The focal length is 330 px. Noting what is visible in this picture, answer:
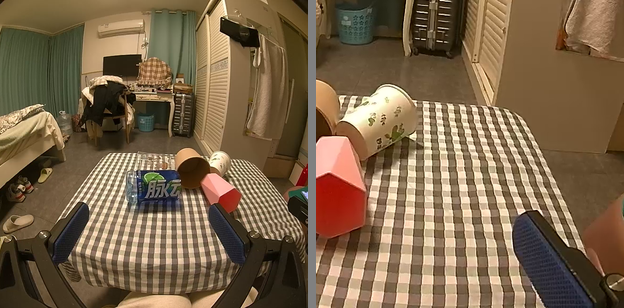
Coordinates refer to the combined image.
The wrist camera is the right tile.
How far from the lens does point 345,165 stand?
261 millimetres

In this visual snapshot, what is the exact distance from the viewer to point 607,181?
134.6 cm

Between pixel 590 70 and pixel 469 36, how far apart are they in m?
1.117

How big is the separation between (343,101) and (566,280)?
1.519 ft

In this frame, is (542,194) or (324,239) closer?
(324,239)

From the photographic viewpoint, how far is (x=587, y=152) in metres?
1.509

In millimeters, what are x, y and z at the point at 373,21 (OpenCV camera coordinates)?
(-724, -1029, 2333)

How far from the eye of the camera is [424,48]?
7.648 ft

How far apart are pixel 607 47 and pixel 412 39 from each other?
1.521 m

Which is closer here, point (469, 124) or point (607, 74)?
point (469, 124)

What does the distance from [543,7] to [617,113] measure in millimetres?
619

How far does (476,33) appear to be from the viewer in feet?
6.193

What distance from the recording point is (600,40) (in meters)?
1.141

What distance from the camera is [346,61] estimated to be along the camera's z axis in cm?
201.3

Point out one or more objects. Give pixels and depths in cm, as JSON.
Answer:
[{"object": "pink faceted cup", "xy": [331, 186], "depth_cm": 24.1}, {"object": "white leaf-print cup", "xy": [380, 119], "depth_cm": 35.6}, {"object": "checkered table", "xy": [432, 279], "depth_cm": 25.6}]

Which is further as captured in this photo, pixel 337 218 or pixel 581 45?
pixel 581 45

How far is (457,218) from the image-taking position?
0.320 meters

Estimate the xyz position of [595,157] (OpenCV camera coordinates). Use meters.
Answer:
(0.605, 0.030, 1.494)
